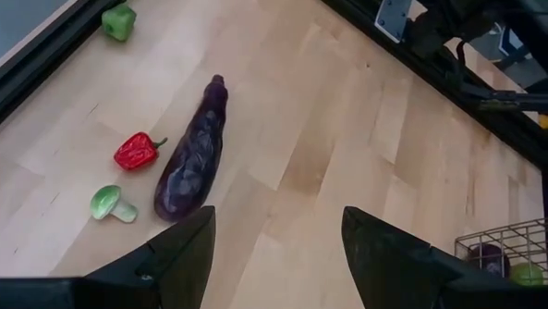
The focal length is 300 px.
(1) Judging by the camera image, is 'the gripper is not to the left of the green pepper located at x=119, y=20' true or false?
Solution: True
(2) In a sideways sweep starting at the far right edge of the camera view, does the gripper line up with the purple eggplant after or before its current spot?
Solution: After
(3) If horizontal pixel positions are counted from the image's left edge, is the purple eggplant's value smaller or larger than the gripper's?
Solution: Smaller
